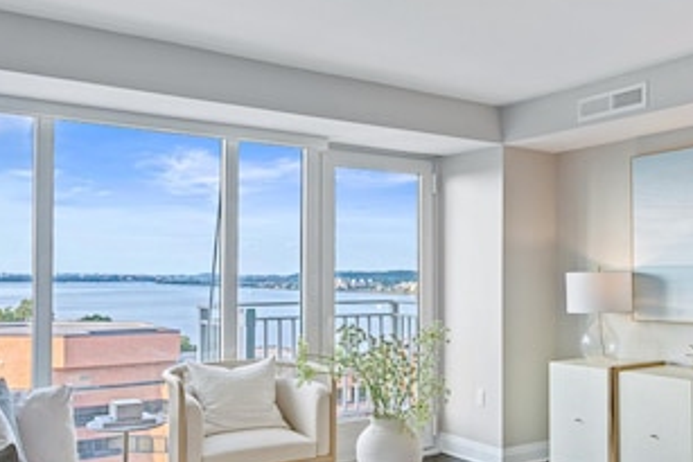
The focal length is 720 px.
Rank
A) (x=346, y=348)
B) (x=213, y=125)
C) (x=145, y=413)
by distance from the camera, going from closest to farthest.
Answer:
1. (x=346, y=348)
2. (x=145, y=413)
3. (x=213, y=125)

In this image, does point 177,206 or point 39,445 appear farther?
point 177,206

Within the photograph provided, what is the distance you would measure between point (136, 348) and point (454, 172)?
8.35 feet

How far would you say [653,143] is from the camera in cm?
448

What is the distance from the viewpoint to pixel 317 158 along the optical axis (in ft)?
16.5

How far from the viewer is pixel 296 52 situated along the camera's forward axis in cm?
400

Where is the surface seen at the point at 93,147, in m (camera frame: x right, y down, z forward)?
(-1.41, -0.45, 4.40)

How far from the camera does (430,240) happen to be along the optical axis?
546 centimetres

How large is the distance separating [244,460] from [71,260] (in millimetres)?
1522

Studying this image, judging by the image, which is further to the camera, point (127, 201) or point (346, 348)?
point (127, 201)

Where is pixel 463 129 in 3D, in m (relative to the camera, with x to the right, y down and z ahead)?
(0.80, -0.67, 4.82)

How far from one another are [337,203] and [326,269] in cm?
48

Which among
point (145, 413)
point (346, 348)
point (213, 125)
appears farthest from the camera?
point (213, 125)

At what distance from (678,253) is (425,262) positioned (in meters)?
1.89

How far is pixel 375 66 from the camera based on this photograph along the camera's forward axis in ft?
13.7

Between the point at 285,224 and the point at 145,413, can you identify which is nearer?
the point at 145,413

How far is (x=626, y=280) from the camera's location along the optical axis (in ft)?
14.4

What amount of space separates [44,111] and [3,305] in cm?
107

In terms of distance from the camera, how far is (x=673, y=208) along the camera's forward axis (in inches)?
167

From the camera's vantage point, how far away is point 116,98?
404cm

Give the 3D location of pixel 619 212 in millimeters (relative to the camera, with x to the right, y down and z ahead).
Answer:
(1838, -124, 4671)

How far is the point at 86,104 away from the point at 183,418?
1848 millimetres

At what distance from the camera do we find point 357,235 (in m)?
5.17
